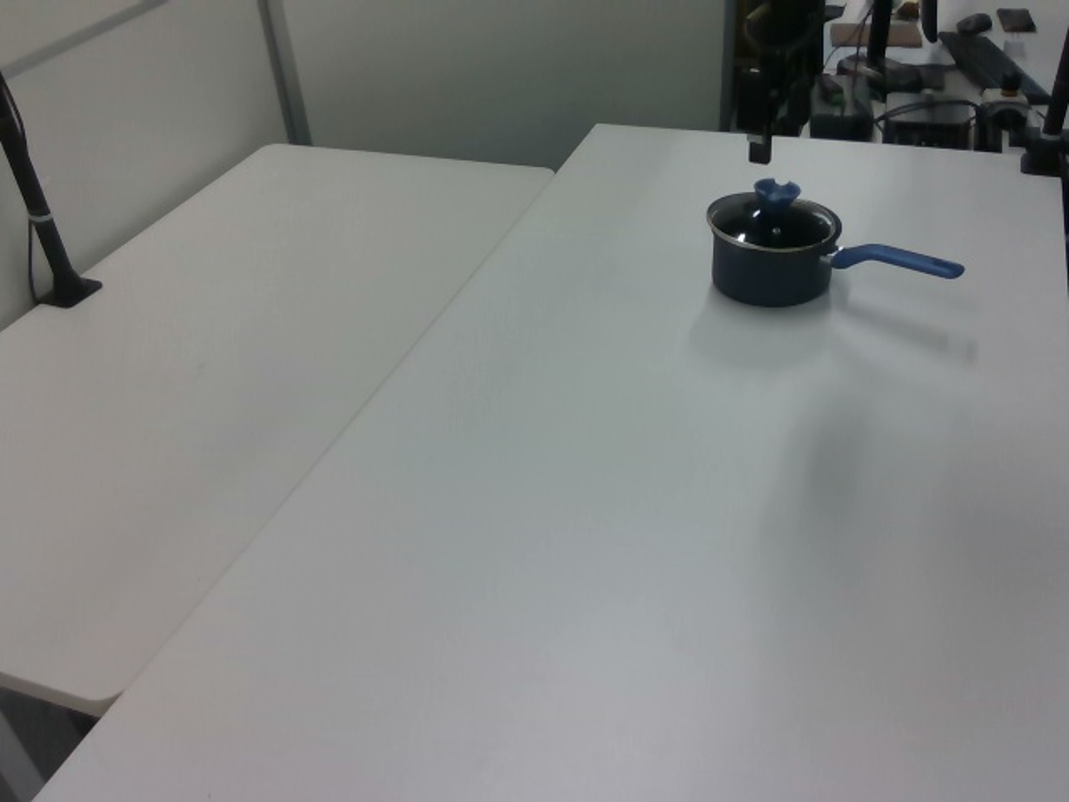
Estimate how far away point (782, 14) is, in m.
0.94
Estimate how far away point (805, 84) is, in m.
1.05
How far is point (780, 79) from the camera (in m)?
0.99
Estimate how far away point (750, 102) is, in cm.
97.3
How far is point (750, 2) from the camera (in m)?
0.95
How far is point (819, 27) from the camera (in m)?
0.96
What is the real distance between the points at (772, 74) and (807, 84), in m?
0.09
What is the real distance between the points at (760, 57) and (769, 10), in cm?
4.4
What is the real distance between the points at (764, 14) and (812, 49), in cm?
11.8
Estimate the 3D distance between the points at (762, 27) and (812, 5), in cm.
4.8
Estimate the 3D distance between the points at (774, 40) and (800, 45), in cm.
2.6
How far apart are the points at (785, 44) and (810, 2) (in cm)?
4.2
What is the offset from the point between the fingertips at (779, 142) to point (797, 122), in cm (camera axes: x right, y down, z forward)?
2.5, -2.7, 2.3
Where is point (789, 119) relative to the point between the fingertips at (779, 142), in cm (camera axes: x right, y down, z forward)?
1.7, -3.2, 2.6
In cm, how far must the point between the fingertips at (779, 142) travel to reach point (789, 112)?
4.6
